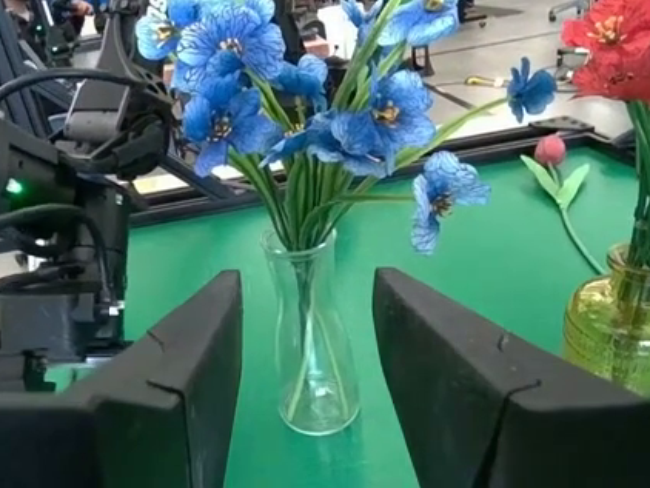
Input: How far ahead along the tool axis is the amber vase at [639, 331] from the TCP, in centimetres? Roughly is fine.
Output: 12 cm
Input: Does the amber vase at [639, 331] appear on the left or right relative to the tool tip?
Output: Right
